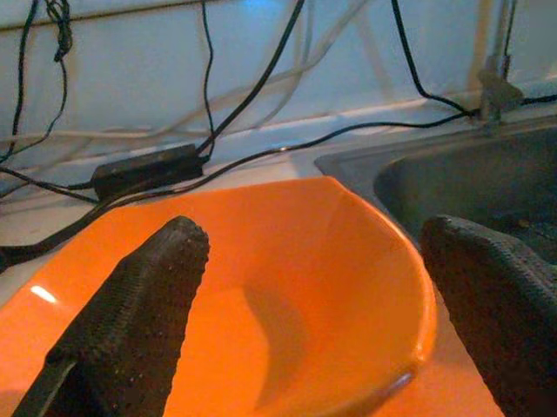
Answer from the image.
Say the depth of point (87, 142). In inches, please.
18.2 in
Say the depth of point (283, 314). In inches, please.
8.8 in
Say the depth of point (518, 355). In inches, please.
2.6 in
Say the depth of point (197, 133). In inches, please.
18.6 in
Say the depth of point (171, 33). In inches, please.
16.4 in
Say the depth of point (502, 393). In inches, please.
2.7 in
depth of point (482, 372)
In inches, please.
3.0 in
